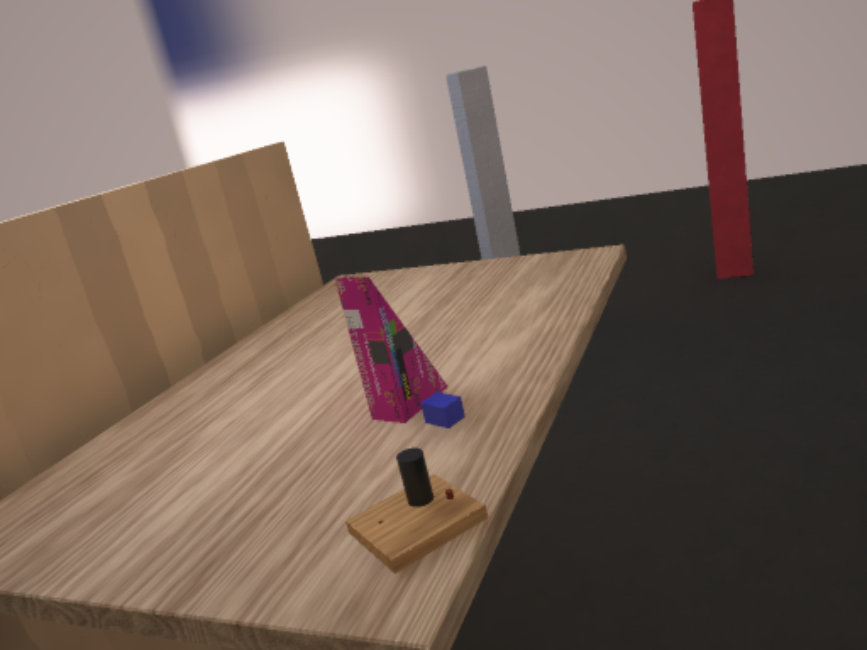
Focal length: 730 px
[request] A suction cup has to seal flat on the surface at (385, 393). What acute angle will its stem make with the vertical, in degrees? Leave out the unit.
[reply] 90
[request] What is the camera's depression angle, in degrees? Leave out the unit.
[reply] 18
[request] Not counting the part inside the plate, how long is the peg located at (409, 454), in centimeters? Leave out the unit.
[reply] 5
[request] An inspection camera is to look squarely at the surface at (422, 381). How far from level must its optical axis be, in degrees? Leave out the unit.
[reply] 0
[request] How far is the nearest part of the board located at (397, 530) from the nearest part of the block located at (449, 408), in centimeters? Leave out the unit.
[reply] 11
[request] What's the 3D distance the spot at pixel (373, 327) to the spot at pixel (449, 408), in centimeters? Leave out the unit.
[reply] 12
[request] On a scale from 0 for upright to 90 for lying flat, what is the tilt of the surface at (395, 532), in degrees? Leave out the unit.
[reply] 90
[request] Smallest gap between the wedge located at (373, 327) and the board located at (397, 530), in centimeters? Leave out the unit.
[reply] 15
